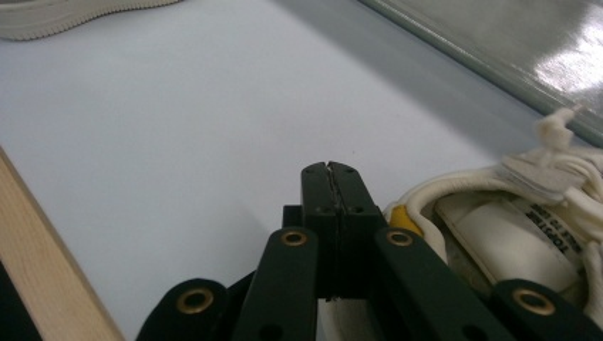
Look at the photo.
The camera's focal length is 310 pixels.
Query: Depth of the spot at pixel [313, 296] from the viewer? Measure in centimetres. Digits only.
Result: 5
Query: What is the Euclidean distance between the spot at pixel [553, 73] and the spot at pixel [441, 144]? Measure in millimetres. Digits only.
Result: 125
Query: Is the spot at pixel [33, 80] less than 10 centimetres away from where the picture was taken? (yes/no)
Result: no
